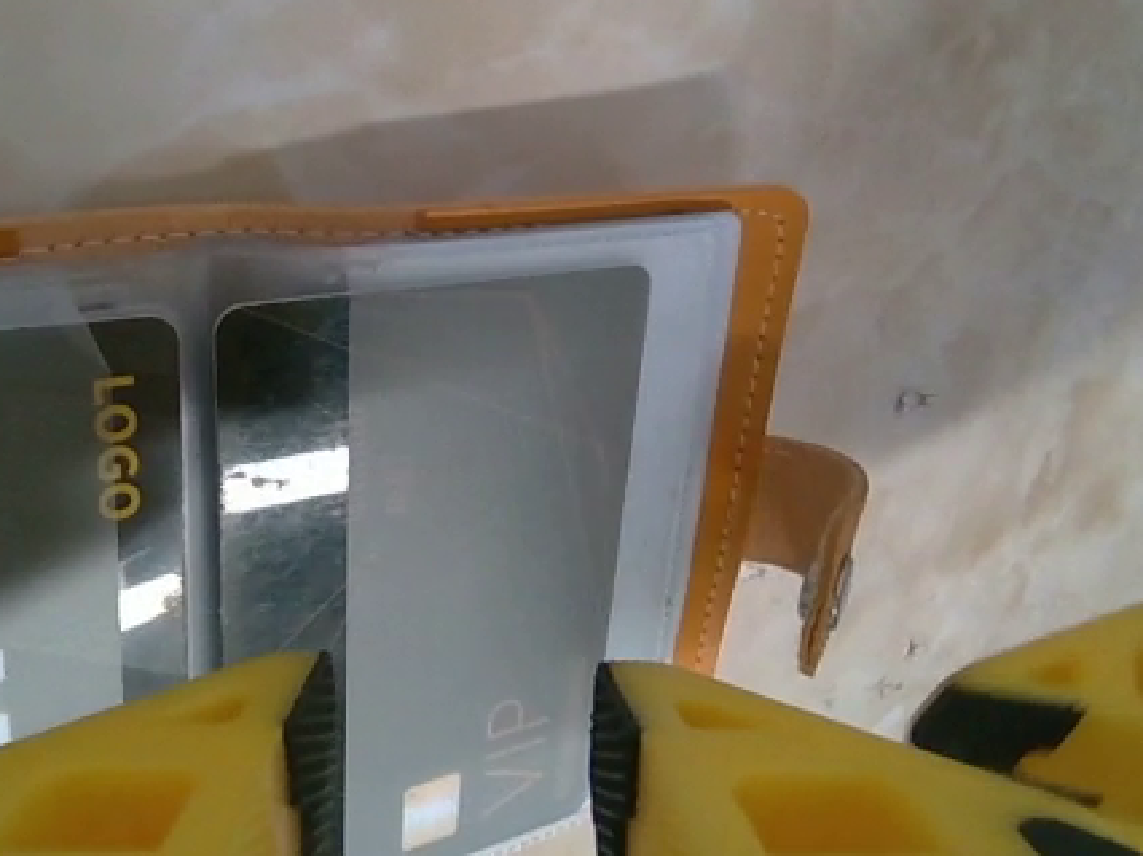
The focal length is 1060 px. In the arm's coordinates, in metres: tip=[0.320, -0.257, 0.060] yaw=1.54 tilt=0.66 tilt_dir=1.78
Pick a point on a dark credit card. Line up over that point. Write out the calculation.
Dark credit card: at (425, 446)
Spot straight below the gripper: (293, 559)
Offset right in the picture ≈ 0.016 m
Offset up in the picture ≈ 0.010 m
Picture right, in the arm's axes = (cos(yaw), sin(yaw)) = (cos(1.54), sin(1.54)) = (0.031, 1.000)
Picture up, in the arm's axes = (-sin(yaw), cos(yaw)) = (-1.000, 0.031)
Move = offset right · picture right + offset up · picture up = 0.016 · (0.031, 1.000) + 0.010 · (-1.000, 0.031) = (-0.010, 0.016) m
Goal = tip + move = (0.320, -0.257) + (-0.010, 0.016) = (0.310, -0.241) m
Distance to move = √((-0.010)² + 0.016²) = 0.019 m
Lined up to begin with (within 0.02 m)? 0.019 < 0.02, so yes
